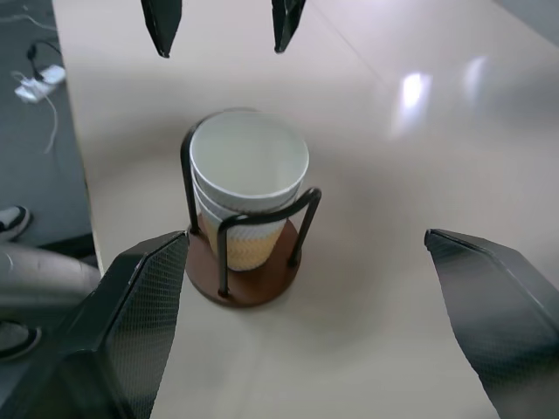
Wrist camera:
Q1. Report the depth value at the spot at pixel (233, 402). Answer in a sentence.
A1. The camera is separated from the spot at pixel (233, 402) by 23.8 centimetres.

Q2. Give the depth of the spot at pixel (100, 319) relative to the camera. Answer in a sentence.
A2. The distance from the camera to the spot at pixel (100, 319) is 5.9 centimetres.

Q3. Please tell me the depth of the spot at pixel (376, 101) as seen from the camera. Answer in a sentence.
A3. Measured from the camera, the spot at pixel (376, 101) is 45.1 centimetres away.

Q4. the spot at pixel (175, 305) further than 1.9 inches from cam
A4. Yes

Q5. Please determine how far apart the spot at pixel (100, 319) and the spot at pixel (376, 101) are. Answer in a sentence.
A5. The straight-line distance between the spot at pixel (100, 319) and the spot at pixel (376, 101) is 45.4 centimetres.

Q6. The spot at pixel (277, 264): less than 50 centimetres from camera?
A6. Yes

